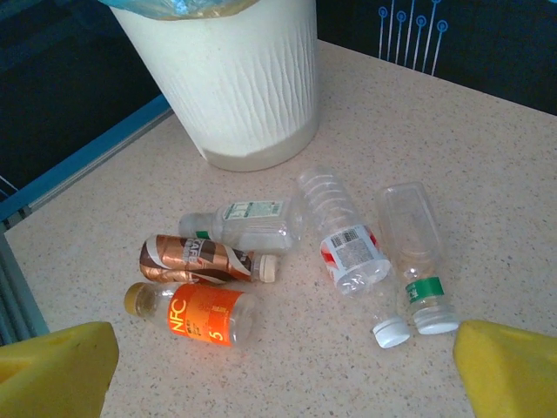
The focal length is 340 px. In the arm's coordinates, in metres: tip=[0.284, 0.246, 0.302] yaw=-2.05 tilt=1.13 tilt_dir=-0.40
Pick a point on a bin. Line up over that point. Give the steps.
Bin: pixel (252, 87)
Spot straight below the gripper: below the image
Error right in the image ≈ -0.058 m
Error up in the image ≈ 0.341 m
Image right, in the arm's axes = (cos(yaw), sin(yaw)) = (cos(-2.05), sin(-2.05)) = (-0.461, -0.887)
Image up, in the arm's axes = (-sin(yaw), cos(yaw)) = (0.887, -0.461)
Move = error right × image right + error up × image up = -0.058 × (-0.461, -0.887) + 0.341 × (0.887, -0.461) = (0.329, -0.106) m
Goal = tip + move = (0.284, 0.246) + (0.329, -0.106) = (0.613, 0.140) m
Distance to move = √(0.329² + (-0.106)²) = 0.346 m
Already lined up (within 0.02 m)? 0.346 ≥ 0.02, so no
